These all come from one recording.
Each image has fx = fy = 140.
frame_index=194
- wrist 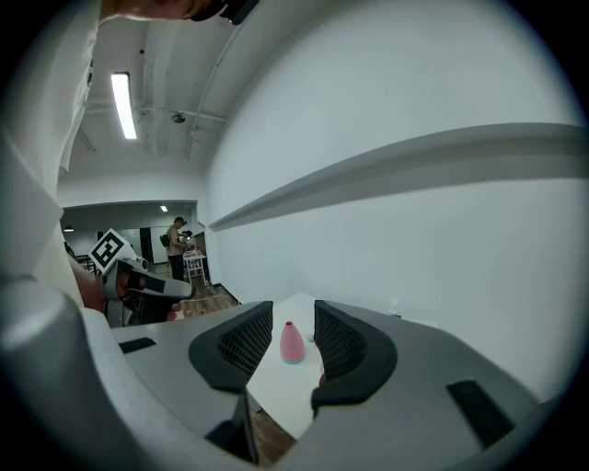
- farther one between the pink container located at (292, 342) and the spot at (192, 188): The spot at (192, 188)
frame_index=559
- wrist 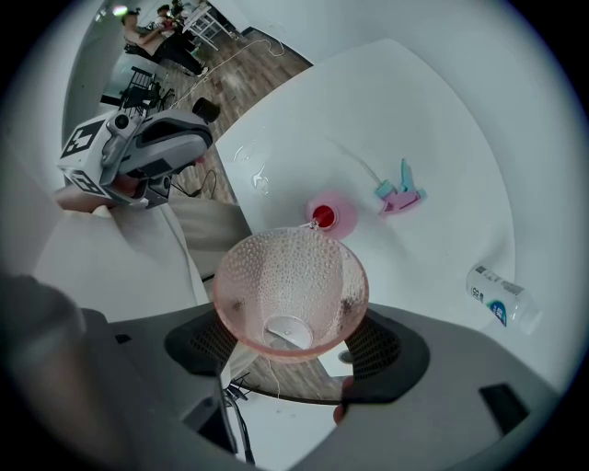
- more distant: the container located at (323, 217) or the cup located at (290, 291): The container
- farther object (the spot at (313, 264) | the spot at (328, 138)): The spot at (328, 138)
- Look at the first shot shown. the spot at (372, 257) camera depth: 0.631 metres
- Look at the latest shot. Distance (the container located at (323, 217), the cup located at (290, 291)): 0.072 metres
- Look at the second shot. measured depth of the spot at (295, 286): 0.102 metres
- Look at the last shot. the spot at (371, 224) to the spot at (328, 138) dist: 0.194 metres
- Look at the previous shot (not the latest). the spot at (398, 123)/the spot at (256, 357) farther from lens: The spot at (398, 123)
